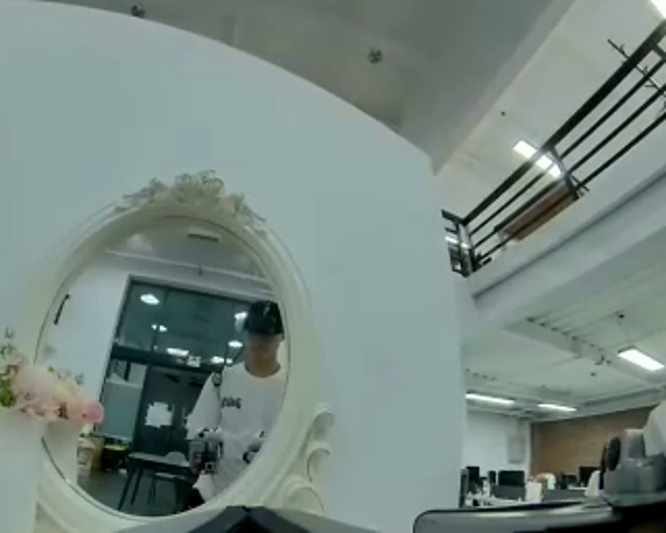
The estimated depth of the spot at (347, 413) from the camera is 0.52 meters.
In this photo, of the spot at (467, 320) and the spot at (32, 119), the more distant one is the spot at (467, 320).
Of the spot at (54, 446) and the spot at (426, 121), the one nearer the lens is the spot at (54, 446).
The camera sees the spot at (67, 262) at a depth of 0.43 meters.
